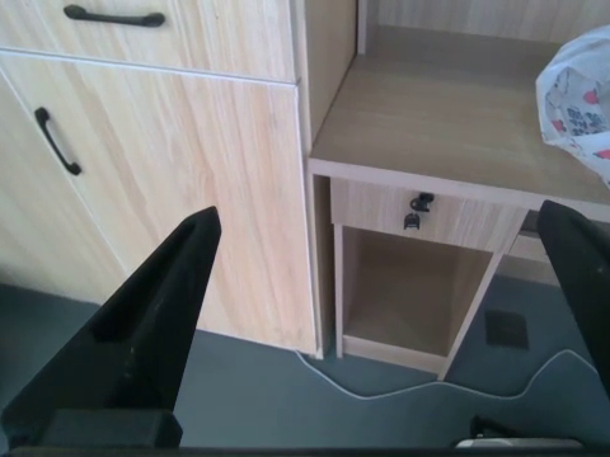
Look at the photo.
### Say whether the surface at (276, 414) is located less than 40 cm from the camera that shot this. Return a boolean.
false

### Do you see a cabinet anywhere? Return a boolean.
true

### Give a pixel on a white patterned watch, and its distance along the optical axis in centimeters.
I can't answer that: there isn't a white patterned watch in the photo.

